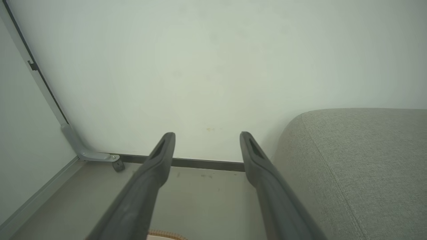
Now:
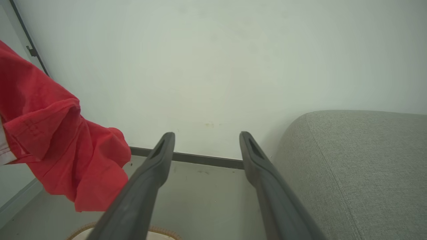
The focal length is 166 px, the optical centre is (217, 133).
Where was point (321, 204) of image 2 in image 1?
[320, 197]
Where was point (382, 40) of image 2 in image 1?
[369, 41]
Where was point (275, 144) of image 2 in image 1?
[273, 144]
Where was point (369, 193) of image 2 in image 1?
[364, 184]
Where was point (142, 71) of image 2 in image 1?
[142, 81]
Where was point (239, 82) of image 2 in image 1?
[236, 87]
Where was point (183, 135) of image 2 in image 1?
[184, 140]
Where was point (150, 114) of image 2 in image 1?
[150, 121]
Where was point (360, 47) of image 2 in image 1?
[349, 48]
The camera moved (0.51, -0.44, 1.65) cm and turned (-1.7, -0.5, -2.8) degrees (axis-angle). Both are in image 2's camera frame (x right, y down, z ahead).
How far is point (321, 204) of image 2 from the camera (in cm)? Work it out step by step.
In image 1: (320, 197)
Lens distortion: small
Without the rotation = (320, 197) rotated by (1.7, 0.5, 2.8) degrees = (318, 197)
Disparity in y = 197 - 204 = -7 px, too small to triangulate
Depth by eye ≈ 25.8 cm
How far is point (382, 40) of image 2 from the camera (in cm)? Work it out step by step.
In image 1: (369, 41)
Lens distortion: too large to triangulate
Depth by eye ≈ 37.1 cm
